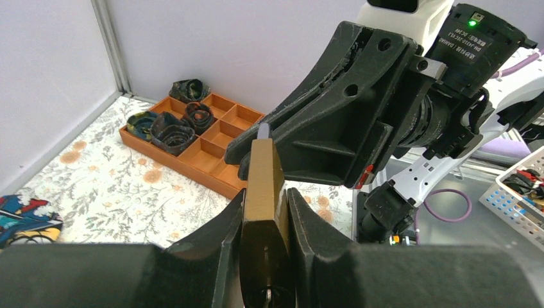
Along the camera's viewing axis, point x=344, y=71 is 18 cm out.
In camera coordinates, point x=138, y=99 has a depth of 83 cm.
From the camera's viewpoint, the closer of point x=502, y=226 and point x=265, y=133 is point x=265, y=133.
